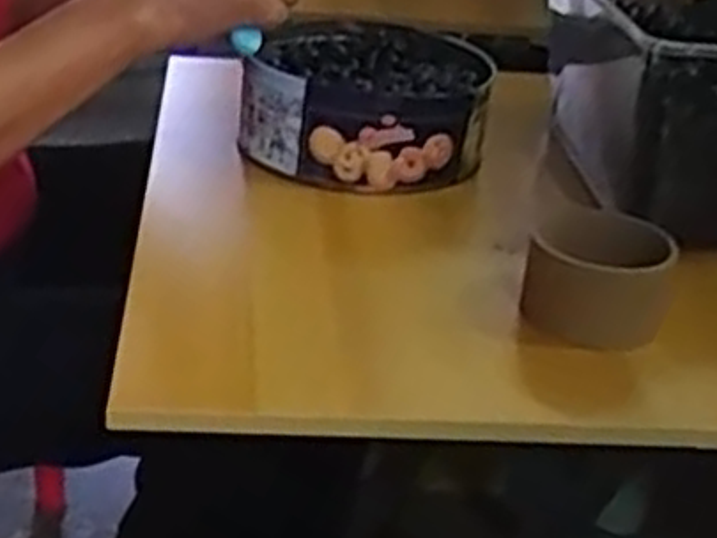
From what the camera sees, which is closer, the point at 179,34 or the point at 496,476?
the point at 179,34

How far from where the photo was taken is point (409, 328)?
0.693 m

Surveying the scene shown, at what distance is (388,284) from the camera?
0.774m

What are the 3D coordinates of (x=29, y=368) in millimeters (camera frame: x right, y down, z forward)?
(-262, 80, 933)

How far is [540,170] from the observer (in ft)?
3.178

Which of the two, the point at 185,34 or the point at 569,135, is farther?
the point at 569,135

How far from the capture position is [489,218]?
0.864 m

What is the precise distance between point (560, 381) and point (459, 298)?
107 mm

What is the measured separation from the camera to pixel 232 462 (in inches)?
51.11

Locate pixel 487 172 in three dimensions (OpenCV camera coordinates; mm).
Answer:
(105, -79, 977)

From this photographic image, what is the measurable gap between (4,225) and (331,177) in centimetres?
31.8

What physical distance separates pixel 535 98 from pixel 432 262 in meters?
0.368

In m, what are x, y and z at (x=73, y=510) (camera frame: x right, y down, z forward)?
(-0.343, 0.291, 1.419)

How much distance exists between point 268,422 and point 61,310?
0.406 metres

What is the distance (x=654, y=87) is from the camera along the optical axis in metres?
0.817

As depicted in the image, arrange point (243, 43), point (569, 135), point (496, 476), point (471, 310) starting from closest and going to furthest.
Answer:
point (471, 310)
point (243, 43)
point (569, 135)
point (496, 476)

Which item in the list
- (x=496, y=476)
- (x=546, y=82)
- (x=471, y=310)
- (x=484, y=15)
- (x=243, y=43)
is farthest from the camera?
(x=484, y=15)

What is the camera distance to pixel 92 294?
0.941 meters

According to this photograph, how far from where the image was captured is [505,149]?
1.031 metres

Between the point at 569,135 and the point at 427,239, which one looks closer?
the point at 427,239

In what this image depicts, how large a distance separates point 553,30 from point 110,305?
0.972m

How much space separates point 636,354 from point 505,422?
0.112 metres

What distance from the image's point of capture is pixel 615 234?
741 millimetres
